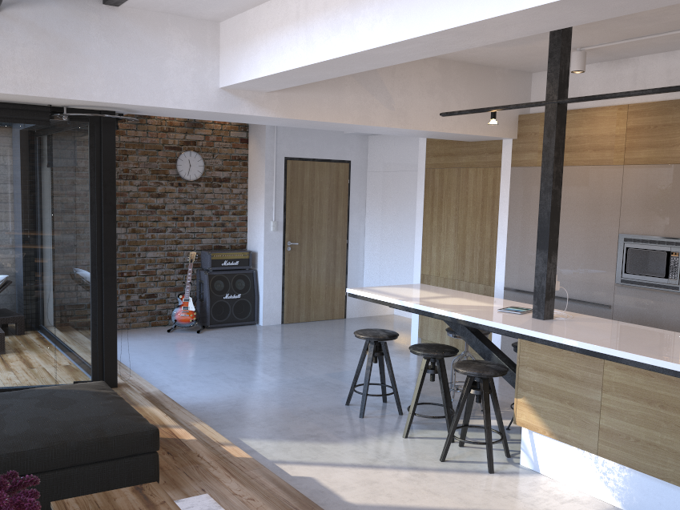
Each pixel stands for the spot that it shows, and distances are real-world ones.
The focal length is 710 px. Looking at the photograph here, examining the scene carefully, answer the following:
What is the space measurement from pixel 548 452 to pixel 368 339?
160 cm

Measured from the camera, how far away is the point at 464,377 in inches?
265

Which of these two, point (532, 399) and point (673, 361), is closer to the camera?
point (673, 361)

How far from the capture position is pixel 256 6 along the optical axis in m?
4.51

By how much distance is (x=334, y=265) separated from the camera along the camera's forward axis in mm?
9460

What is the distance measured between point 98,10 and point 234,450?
9.55 ft

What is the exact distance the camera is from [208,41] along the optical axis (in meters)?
4.95

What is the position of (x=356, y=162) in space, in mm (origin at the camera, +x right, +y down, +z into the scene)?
(213, -1228, 9521)

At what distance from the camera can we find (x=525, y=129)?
6.64 m

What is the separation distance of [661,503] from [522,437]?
96 centimetres

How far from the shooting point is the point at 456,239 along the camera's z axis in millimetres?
7432

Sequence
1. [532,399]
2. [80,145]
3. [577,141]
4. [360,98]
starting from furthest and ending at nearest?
1. [577,141]
2. [360,98]
3. [80,145]
4. [532,399]

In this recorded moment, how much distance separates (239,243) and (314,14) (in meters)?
5.48

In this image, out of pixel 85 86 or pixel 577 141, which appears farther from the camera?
pixel 577 141

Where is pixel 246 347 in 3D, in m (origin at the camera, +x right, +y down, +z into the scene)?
(-1.02, 1.01, 7.72)

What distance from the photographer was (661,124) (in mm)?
5524

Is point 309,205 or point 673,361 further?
point 309,205

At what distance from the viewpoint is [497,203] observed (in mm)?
6937

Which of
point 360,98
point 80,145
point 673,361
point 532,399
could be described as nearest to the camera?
point 673,361

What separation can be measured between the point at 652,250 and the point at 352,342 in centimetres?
357

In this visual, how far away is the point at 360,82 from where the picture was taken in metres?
5.68

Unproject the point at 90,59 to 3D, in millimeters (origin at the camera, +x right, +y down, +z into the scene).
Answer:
(-1586, -1244, 4524)

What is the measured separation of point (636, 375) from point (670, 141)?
244 cm
